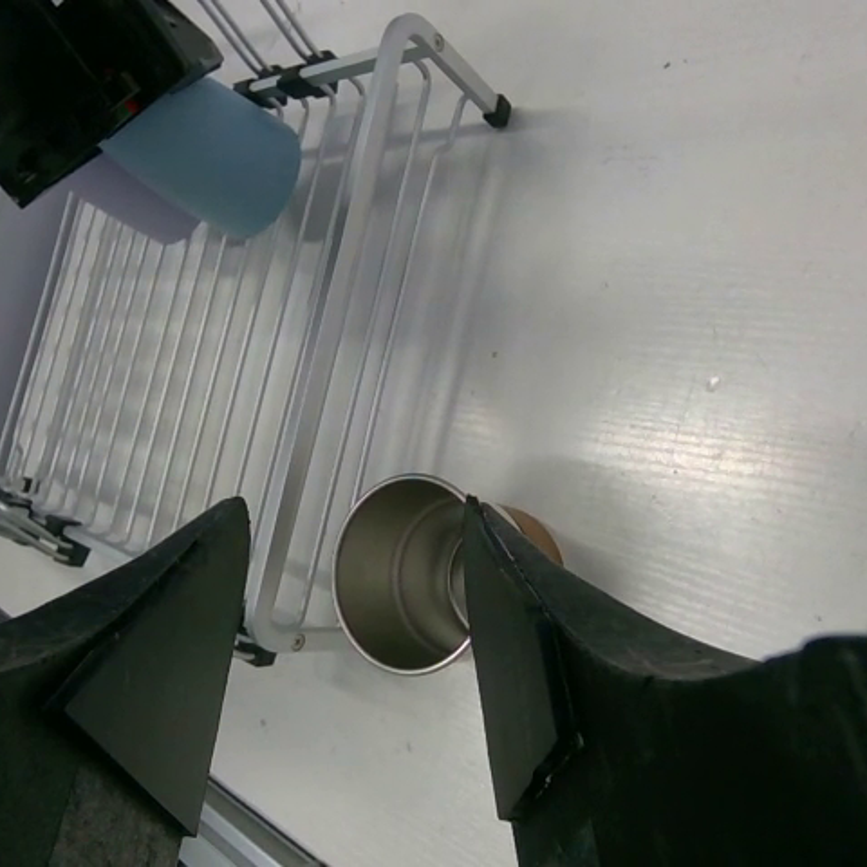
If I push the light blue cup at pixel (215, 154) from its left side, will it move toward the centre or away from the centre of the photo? toward the centre
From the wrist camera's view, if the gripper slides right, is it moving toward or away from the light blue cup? away from
